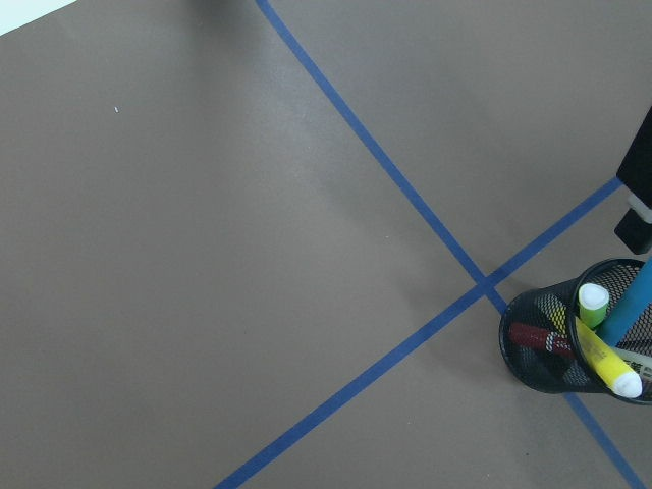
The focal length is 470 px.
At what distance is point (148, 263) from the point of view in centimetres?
36.0

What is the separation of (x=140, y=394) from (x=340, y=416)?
5.70 inches

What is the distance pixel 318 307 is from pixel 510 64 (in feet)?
0.968

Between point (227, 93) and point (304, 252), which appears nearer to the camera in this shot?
point (304, 252)

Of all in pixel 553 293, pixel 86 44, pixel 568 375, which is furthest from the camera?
pixel 86 44

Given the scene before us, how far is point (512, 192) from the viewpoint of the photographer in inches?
16.21

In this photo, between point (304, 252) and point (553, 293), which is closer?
point (553, 293)

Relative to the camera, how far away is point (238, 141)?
39.5cm

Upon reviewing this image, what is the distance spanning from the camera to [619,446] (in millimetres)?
366

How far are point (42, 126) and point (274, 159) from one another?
0.612ft

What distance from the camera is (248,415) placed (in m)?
0.341

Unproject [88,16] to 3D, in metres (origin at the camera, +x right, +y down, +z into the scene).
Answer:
(-0.206, -0.199, 0.407)

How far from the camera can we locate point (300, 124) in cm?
40.5

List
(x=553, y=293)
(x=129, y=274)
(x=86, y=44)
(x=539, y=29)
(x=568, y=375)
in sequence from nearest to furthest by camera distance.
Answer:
(x=568, y=375) → (x=553, y=293) → (x=129, y=274) → (x=86, y=44) → (x=539, y=29)

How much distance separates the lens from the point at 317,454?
33.9 cm

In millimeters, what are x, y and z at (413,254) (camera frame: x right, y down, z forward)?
(71, 6, 387)

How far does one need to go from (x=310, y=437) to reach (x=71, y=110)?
1.048ft

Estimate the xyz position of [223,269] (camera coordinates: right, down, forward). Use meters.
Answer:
(-0.079, 0.018, 0.366)

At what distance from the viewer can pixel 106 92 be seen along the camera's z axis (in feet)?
1.286

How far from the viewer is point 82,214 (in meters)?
0.364

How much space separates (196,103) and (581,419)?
0.402 meters

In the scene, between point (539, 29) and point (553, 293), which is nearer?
point (553, 293)

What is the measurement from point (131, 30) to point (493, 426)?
44.1cm
